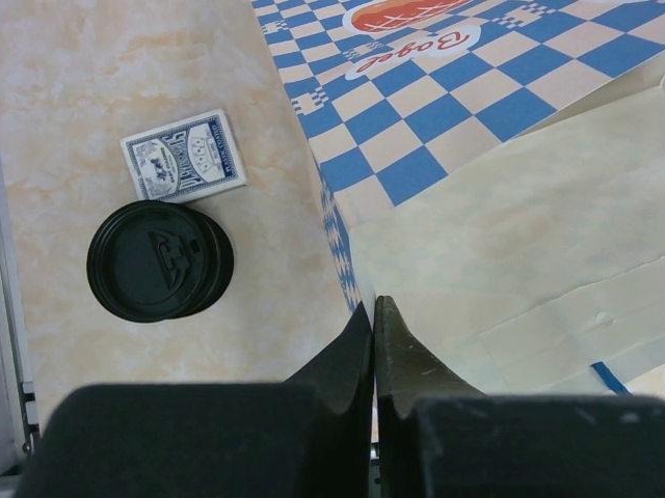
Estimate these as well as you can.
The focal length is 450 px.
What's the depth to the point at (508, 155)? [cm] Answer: 35.8
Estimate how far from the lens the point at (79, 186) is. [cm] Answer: 41.2
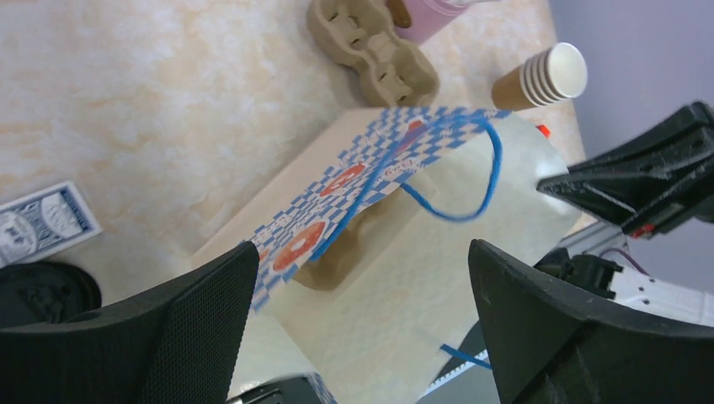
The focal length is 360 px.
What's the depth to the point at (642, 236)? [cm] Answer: 30.9
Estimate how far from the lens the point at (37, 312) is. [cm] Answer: 34.4
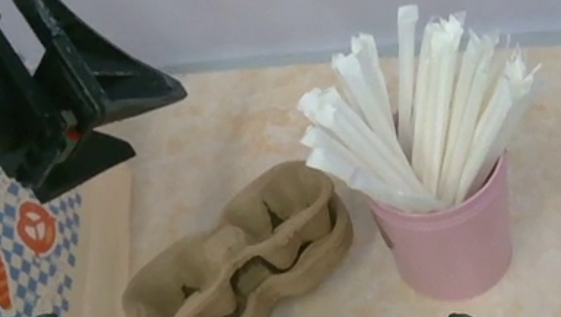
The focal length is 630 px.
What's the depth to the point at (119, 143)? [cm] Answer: 47.5
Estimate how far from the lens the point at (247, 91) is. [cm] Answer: 80.6
